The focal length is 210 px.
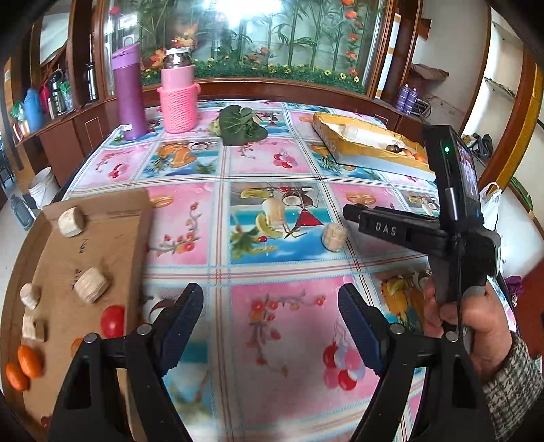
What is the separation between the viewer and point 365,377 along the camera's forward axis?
134mm

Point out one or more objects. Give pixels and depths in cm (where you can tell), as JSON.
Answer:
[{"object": "pale chunk", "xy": [333, 236], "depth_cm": 21.3}, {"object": "purple flask", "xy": [128, 93], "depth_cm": 28.5}, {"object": "red tomato", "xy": [113, 320], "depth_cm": 11.7}, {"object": "pink-sleeved jar", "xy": [178, 95], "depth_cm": 31.6}, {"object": "cardboard tray", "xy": [112, 220], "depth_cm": 20.8}, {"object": "white bucket", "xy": [42, 187]}]

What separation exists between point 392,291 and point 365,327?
0.155 metres

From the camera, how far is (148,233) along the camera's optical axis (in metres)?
0.205

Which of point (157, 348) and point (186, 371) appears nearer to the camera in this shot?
point (157, 348)

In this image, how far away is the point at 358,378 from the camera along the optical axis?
5.25 inches

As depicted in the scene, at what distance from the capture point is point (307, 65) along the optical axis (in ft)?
3.378

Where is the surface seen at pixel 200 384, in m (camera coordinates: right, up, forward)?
(-0.055, -0.120, 0.122)

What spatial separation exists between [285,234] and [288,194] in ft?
0.223

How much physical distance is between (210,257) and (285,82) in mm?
1235

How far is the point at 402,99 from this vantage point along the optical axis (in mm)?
1070

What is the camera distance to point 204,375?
0.421ft

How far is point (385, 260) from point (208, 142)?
0.353m

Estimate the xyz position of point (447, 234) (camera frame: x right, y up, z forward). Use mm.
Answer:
(122, -4, 107)

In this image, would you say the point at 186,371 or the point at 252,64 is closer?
the point at 186,371

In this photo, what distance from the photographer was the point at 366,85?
3.630ft

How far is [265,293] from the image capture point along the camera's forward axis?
18.4cm
